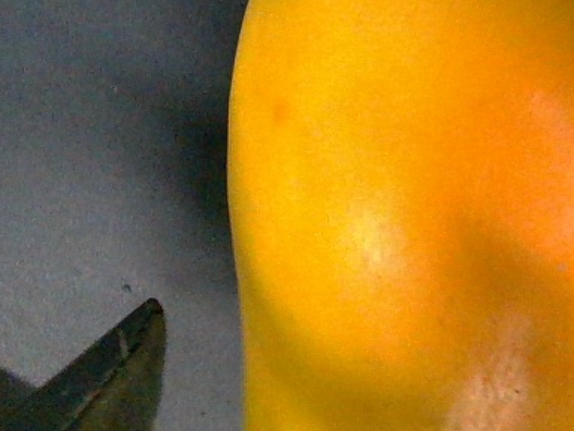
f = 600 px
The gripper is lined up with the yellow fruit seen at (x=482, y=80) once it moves 0.3 inches to the right and 2.0 inches up.
